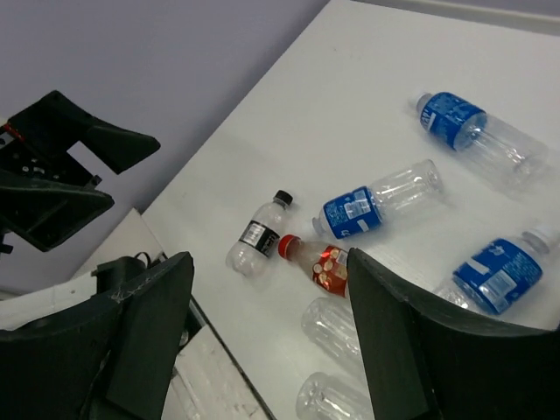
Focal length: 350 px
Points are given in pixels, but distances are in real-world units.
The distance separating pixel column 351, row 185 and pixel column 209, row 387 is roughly 39.3 centimetres.
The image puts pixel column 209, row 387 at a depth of 53.3 centimetres.
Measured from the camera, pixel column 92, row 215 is 29.2 centimetres away.
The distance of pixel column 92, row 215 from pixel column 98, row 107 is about 47.8 centimetres.
